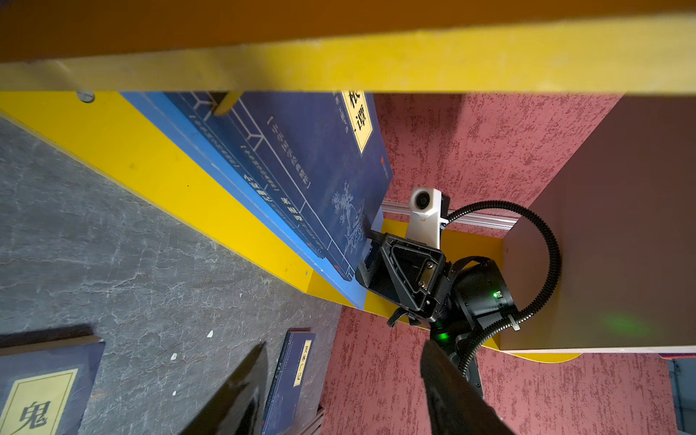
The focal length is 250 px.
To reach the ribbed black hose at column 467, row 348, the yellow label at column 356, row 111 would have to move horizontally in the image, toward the right.
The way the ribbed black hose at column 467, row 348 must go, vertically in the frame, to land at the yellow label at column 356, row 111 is up.
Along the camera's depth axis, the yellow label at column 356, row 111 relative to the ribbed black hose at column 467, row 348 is closer.
